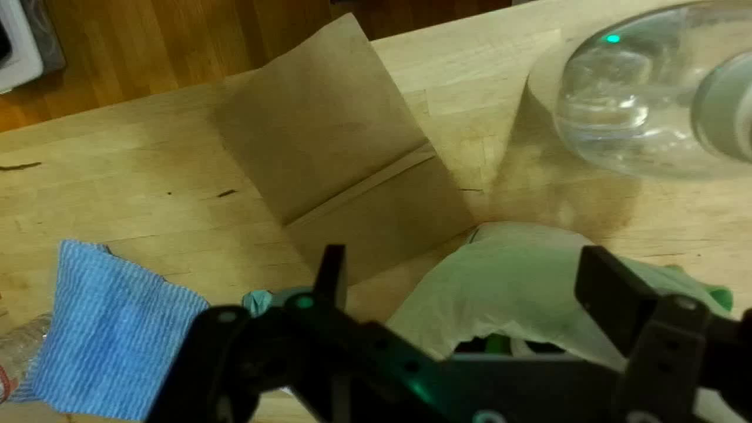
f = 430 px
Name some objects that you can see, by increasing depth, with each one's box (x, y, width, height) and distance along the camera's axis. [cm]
brown paper bag: [217, 15, 256, 266]; 38.0 cm
clear plastic bottle: [0, 314, 51, 90]; 46.8 cm
blue cloth: [12, 240, 197, 180]; 47.6 cm

